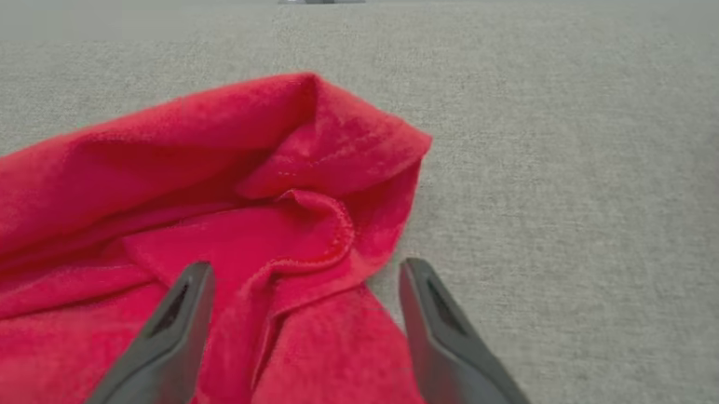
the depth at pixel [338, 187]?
13.8 cm
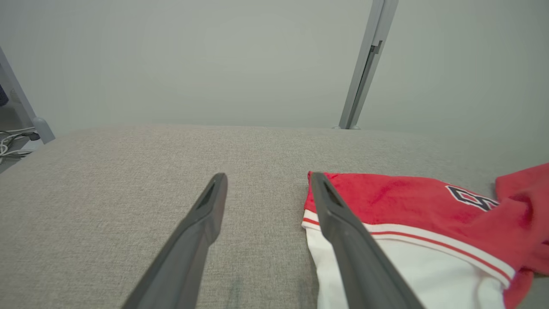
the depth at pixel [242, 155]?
29.6 cm
